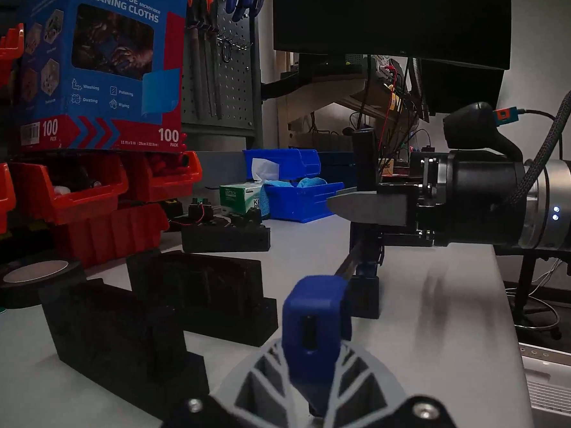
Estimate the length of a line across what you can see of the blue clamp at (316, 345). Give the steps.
Real size ≈ 2.2 cm
Opposite edges: (282, 345), (340, 345)
Apparent size = 340 - 282 = 58 px
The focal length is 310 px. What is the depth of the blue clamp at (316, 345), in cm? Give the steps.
Distance = focal length × real size / apparent size = 310 × 2.2 / 58 = 11.8 cm
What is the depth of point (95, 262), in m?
0.423
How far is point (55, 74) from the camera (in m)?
0.275
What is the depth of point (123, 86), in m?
0.337
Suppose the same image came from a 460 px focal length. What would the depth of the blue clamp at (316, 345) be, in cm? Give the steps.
Distance = focal length × real size / apparent size = 460 × 2.2 / 58 = 17.4 cm
